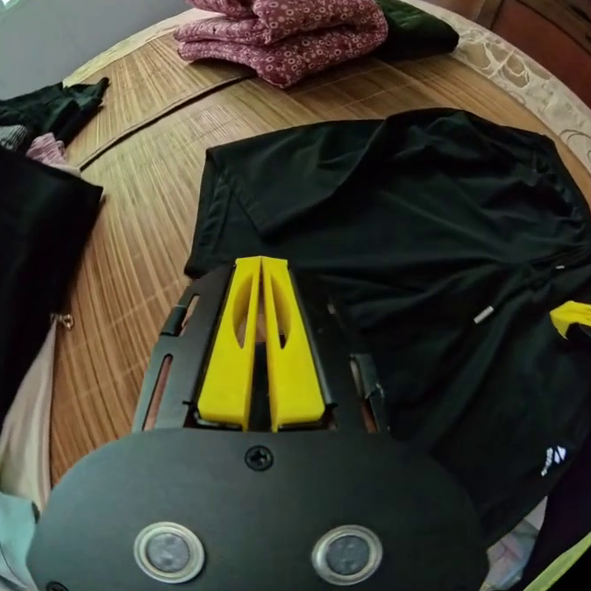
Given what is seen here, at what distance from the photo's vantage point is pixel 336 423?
65 millimetres

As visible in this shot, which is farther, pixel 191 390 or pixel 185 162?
pixel 185 162

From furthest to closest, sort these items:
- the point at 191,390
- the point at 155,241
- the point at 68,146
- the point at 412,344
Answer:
the point at 68,146 → the point at 155,241 → the point at 412,344 → the point at 191,390

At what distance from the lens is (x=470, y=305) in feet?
0.633

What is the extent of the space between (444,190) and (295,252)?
17.9 cm

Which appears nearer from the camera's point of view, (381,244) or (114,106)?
(381,244)

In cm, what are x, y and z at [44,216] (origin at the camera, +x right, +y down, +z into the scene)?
(-28.6, -8.3, 17.5)

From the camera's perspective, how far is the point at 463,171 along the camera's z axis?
0.769 ft

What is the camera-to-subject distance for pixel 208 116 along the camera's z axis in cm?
28.1

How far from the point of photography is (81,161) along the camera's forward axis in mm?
270

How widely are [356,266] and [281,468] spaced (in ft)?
0.592

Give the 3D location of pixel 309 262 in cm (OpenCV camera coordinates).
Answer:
(1.3, -2.8, 21.3)

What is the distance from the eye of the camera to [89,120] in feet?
1.021

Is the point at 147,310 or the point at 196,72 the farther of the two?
the point at 196,72

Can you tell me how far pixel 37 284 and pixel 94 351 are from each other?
106mm

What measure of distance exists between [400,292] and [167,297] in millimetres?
211

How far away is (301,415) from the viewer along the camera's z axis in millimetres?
66

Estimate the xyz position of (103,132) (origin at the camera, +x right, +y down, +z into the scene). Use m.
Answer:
(-0.340, -0.287, 0.288)

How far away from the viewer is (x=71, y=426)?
0.179m

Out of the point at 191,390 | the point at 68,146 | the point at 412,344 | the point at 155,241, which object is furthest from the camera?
the point at 68,146

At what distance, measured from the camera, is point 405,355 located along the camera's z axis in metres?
0.188

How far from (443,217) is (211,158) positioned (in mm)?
268

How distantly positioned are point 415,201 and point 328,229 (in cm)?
9.9
